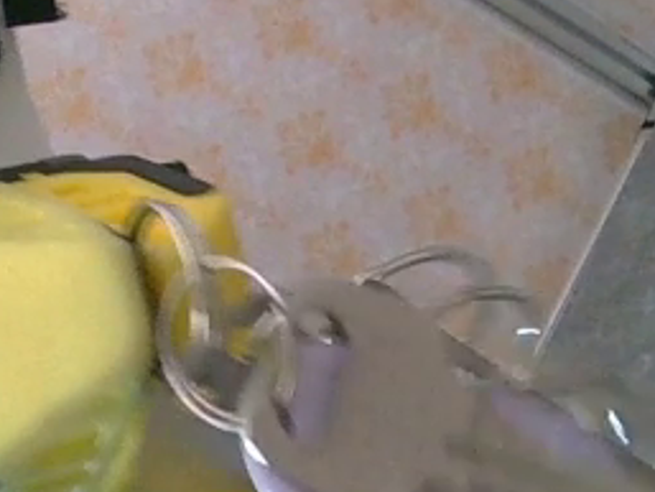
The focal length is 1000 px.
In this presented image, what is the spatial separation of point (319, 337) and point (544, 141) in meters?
0.783

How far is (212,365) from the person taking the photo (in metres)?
0.116

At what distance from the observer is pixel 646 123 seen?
0.851m

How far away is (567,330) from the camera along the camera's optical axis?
2.492 ft

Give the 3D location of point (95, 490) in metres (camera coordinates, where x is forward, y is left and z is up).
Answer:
(0.147, 0.035, -0.037)

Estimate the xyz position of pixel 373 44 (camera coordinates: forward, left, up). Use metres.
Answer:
(0.825, -0.036, 0.166)

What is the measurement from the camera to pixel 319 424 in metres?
0.110

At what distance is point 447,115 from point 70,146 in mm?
312

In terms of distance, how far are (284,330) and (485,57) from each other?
2.517ft

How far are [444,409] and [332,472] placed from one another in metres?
0.015

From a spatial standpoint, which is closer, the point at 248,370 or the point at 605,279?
the point at 248,370

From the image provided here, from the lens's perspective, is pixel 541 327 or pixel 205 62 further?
pixel 541 327

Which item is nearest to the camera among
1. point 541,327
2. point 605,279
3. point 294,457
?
point 294,457

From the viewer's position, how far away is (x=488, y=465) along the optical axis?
0.112 meters

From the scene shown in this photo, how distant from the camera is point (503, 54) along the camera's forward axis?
2.807 ft

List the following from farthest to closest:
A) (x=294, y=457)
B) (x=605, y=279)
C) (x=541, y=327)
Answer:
(x=541, y=327) → (x=605, y=279) → (x=294, y=457)

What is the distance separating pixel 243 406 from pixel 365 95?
28.58 inches

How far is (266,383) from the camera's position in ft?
0.372

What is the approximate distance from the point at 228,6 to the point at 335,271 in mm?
232

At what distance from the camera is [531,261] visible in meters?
0.869

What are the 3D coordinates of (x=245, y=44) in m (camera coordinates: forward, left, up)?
(0.796, 0.066, 0.162)

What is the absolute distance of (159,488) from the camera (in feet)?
0.400

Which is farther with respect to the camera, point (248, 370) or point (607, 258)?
point (607, 258)
